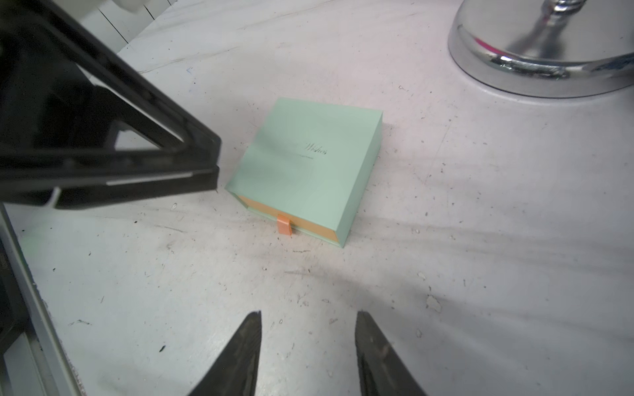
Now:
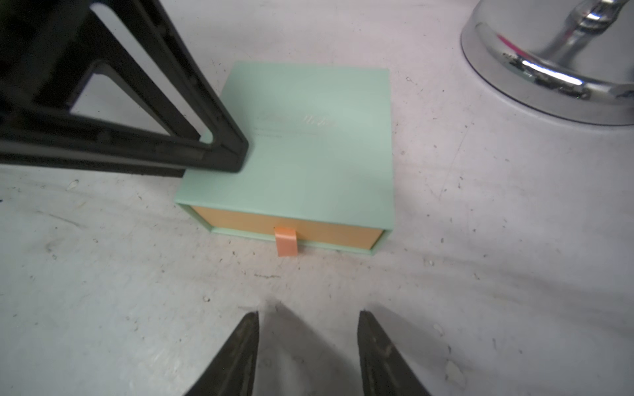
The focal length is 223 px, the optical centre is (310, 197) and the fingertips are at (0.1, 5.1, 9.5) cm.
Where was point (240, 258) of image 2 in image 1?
[282, 241]
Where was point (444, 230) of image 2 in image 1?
[428, 206]
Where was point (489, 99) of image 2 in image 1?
[472, 92]
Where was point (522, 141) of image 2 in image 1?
[501, 125]
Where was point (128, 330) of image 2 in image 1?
[220, 290]
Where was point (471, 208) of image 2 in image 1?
[451, 187]
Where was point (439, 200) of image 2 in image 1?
[424, 184]
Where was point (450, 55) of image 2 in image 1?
[438, 58]
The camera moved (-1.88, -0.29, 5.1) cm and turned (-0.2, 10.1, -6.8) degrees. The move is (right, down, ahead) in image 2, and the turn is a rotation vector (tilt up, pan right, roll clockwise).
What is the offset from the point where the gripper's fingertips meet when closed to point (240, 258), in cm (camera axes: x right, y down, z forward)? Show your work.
Same point in image 1: (282, 241)
Lens distortion: small
Corrected for the turn = (282, 241) rotated by (0.2, -10.1, 6.8) degrees = (236, 236)
Shift in y = 236 - 258 = -22 px
Pixels from centre = 236 - 197 = 39 px
Depth = (focal length * move down - pixels from centre * move ahead) / shift = (223 * (-0.29) - 39 * 5.1) / (-22) = (-64.67 - 198.9) / (-22) = -263.57 / (-22) = 12.0 cm
Right of the camera: about -3.8 cm
Down from the camera: about 3.1 cm
Offset = (right, down, depth) - fingertips = (-3.8, 3.1, 12.0) - (0.1, 5.1, 9.5) = (-3.9, -2.0, 2.5) cm
If I closed now, would that point be between the fingertips? no
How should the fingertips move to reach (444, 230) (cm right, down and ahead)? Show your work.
Same point in image 1: (428, 206)
Lens distortion: small
Corrected for the turn = (428, 206) rotated by (0.2, -10.1, 6.8) degrees = (380, 215)
Shift in x = 380 - 444 = -64 px
Pixels from centre = 380 - 310 = 70 px
Depth = (focal length * move right - pixels from centre * move ahead) / shift = (223 * (-1.88) - 70 * 5.1) / (-64) = (-419.24 - 357) / (-64) = -776.24 / (-64) = 12.1 cm
Right of the camera = (x - centre x) * depth / focal length = (444 - 310) * 12.1 / 223 = 7.3 cm
Down from the camera = (y - centre y) * depth / focal length = (230 - 197) * 12.1 / 223 = 1.8 cm
Offset = (right, down, depth) - fingertips = (7.3, 1.8, 12.1) - (0.1, 5.1, 9.5) = (7.2, -3.3, 2.6) cm
If I closed now, would that point be between the fingertips? no
